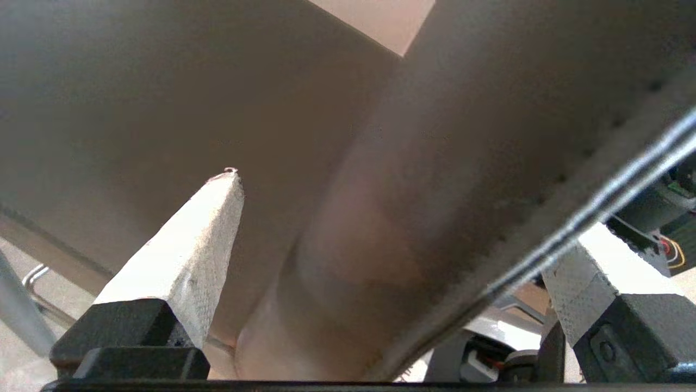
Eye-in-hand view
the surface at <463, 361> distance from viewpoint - 534 mm.
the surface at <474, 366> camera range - 539 mm.
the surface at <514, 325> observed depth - 596 mm.
